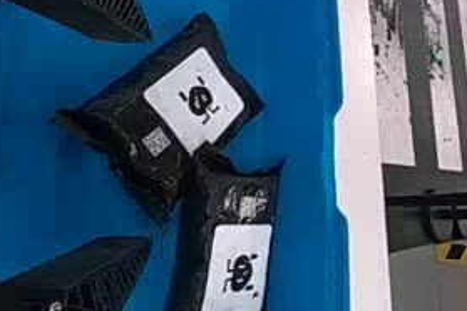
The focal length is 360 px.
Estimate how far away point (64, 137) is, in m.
0.21
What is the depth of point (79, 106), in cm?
22.4
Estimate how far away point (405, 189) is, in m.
2.03
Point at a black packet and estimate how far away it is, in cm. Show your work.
Location: (181, 102)
Edge pixels: (112, 166), (224, 51)
Size in pixels = √((224 − 112)² + (166 − 51)²) = 161 px
Physical size ≈ 11.3 cm
Distance from the camera = focal length × physical size / size in pixels = 360 × 11.3 / 161 = 25.3 cm
